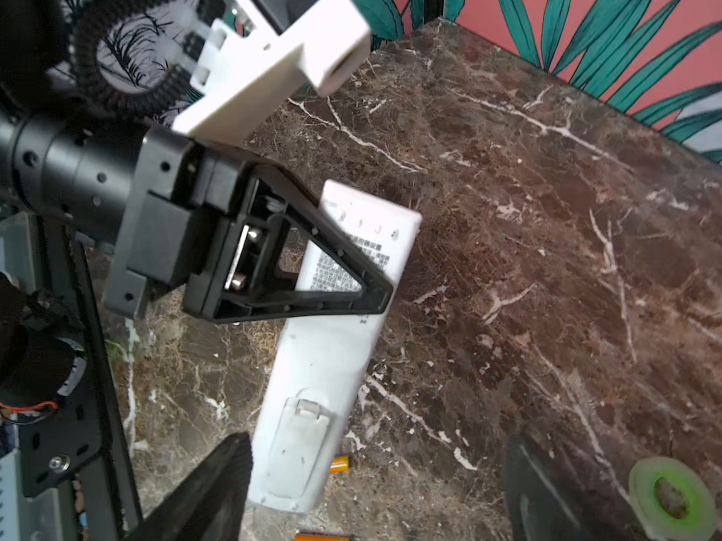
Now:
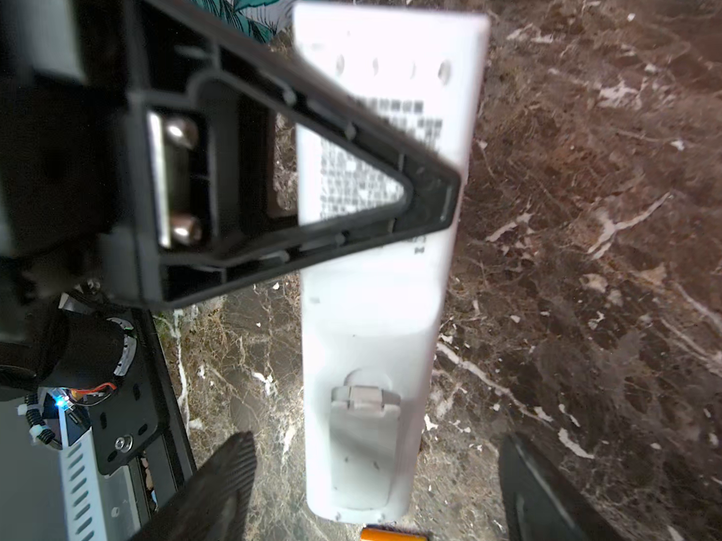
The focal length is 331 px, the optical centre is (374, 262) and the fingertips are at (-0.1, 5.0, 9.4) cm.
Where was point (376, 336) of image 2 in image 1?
[325, 367]
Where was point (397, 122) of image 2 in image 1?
[366, 251]
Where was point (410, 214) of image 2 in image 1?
[362, 301]
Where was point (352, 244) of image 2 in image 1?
[326, 310]
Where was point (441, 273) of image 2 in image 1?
[374, 336]
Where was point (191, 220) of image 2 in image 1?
[243, 278]
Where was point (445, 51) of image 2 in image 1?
[397, 225]
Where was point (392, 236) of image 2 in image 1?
[350, 311]
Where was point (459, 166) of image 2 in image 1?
[393, 281]
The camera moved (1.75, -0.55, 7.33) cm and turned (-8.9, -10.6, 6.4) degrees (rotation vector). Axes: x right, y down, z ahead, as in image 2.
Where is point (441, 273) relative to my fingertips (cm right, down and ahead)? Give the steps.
Same point in image 1: (374, 336)
Lens distortion: small, but non-square pixels can throw off triangulation
Depth ≈ 10.3 cm
Right of the camera = (x - centre x) · depth / focal length = (441 - 374) · 10.3 / 331 = 2.1 cm
Down from the camera = (y - centre y) · depth / focal length = (273 - 262) · 10.3 / 331 = 0.3 cm
From the fingertips = (right, down, depth) - fingertips = (2.1, 0.3, 10.3) - (-0.1, 5.0, 9.4) = (2.2, -4.7, 0.9) cm
Would closing now pinch that exact spot? no
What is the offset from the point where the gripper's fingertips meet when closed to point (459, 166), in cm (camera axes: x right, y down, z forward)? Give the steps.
Same point in image 1: (393, 281)
Lens distortion: small, but non-square pixels can throw off triangulation
Depth ≈ 8.9 cm
Right of the camera ≈ 2.3 cm
Down from the camera ≈ -2.4 cm
From the fingertips = (right, down, depth) - fingertips = (2.3, -2.4, 8.9) - (-0.1, 5.0, 9.4) = (2.4, -7.4, -0.5) cm
Would closing now pinch that exact spot? no
